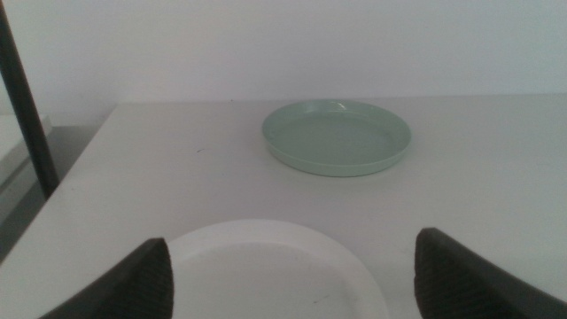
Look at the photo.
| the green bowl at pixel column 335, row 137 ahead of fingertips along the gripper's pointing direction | 411 millimeters. |
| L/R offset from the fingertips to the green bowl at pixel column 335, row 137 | Right 67 millimeters. |
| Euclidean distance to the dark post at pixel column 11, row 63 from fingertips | 387 millimeters. |
